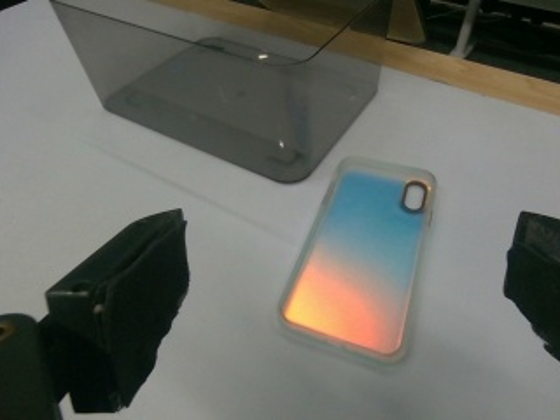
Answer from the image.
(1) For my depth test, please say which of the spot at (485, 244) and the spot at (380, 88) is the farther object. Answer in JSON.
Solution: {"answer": "spot at (380, 88)"}
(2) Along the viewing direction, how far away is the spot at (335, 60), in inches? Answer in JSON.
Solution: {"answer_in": 9.7}
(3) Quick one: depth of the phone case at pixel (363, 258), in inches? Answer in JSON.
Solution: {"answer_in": 9.6}
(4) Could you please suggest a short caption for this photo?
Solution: Blue-and-orange phone case between gripper fingers
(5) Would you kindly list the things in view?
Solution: Phone case, smoky transparent plastic container or stand, dark gripper fingers, pale tabletop
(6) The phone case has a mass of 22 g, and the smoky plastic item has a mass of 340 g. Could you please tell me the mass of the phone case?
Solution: 22 g
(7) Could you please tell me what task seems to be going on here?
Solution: A gripper appears to be reaching towards an object on a table, perhaps to pick it up.
